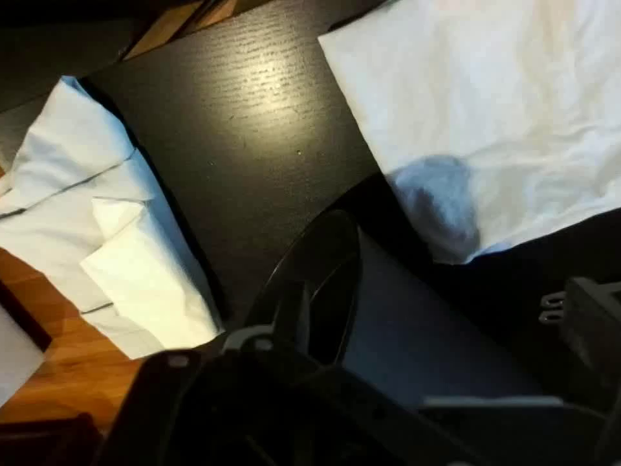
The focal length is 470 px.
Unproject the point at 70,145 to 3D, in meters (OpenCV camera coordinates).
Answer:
(-0.245, -0.090, 0.511)

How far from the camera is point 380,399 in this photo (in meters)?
0.088

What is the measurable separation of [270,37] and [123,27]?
16.8cm

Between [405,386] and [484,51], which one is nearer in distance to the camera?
[405,386]

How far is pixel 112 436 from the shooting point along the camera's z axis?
0.292 feet

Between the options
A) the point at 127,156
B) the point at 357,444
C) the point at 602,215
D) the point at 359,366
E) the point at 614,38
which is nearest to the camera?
the point at 357,444

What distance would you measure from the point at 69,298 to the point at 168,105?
0.306 m

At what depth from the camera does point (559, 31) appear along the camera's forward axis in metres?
0.360

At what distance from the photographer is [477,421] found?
89 mm

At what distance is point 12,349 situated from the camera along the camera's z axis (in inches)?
70.12

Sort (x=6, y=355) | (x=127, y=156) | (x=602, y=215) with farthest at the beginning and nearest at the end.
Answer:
(x=6, y=355) → (x=127, y=156) → (x=602, y=215)

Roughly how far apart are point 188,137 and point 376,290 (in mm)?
263

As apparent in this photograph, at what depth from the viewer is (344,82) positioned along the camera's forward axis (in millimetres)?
416

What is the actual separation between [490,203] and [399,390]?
0.641 ft

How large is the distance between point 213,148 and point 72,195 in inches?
6.65

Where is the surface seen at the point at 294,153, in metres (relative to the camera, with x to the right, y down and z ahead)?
(-0.016, -0.080, 0.477)

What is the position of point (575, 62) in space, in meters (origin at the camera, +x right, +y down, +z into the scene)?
(0.214, -0.138, 0.369)

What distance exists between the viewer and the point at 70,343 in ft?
6.281

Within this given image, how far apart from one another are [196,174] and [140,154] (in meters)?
0.061

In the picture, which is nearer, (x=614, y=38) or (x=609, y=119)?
(x=614, y=38)

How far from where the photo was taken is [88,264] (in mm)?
577

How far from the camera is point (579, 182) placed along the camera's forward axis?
40.1 cm

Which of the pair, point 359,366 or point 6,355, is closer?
point 359,366
